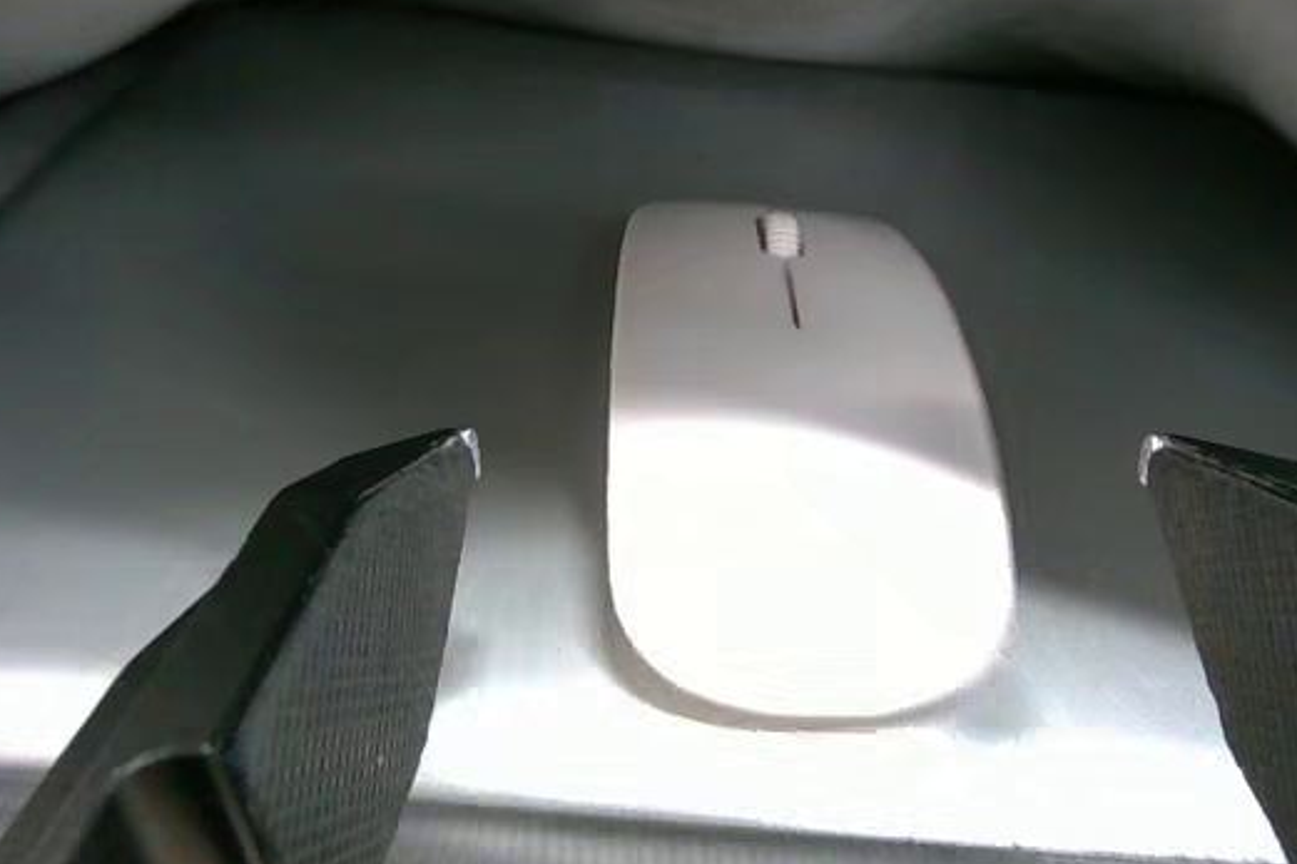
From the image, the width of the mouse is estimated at 55 millimetres.
